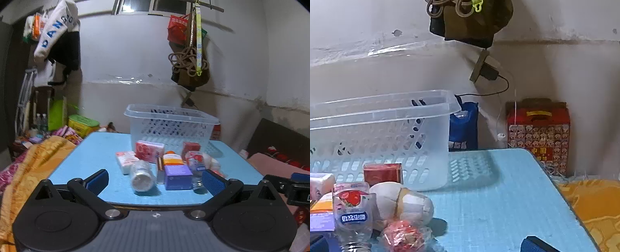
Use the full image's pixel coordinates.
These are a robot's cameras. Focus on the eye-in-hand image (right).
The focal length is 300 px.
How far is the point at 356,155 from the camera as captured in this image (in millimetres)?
404

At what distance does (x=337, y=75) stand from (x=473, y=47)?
58.3 cm

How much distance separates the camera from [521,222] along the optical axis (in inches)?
13.50

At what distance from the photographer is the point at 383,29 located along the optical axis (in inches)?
45.96

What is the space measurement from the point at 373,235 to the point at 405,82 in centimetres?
96.6

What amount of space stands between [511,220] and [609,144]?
1074 mm

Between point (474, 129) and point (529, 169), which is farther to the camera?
point (474, 129)

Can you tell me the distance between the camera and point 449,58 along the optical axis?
119.1 cm

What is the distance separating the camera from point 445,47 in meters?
1.182

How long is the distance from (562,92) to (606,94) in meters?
0.203

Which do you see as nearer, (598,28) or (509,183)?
(509,183)

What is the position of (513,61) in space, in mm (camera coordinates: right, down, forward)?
(195, -260, 1182)

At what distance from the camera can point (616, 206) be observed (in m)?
0.737

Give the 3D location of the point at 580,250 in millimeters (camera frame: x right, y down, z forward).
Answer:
(125, 124, 281)

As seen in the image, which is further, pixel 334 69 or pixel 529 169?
pixel 334 69

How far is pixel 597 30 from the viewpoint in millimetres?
1140

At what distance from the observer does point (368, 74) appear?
1.204 metres

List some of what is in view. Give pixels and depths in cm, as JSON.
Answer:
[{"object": "basket", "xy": [368, 139], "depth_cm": 39.7}, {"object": "blue worktop", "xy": [490, 216], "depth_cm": 36.0}]
